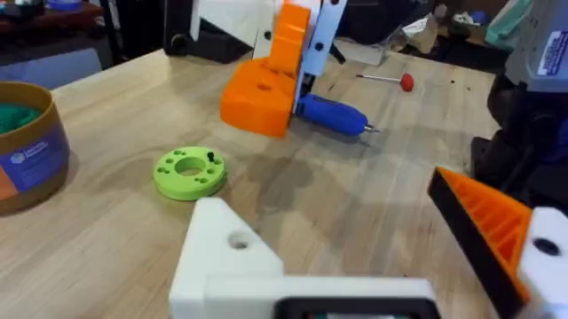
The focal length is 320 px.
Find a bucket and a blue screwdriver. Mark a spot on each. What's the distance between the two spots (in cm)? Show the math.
Bucket: at (26, 151), depth ≈ 32.4 cm
Blue screwdriver: at (330, 112), depth ≈ 51.9 cm
Difference in the image plane ≈ 34.2 cm
Depth difference = 51.9 − 32.4 = 19.5 cm
Total distance = √(difference in the image plane² + depth difference²) = √(34.2² + 19.5²) = 39.4 cm
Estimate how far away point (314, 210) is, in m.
0.395
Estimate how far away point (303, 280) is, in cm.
10.4
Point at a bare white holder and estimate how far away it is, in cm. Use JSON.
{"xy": [232, 257], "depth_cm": 12.6}
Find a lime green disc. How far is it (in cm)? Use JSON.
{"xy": [189, 171], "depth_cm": 42.9}
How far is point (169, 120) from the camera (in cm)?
52.7
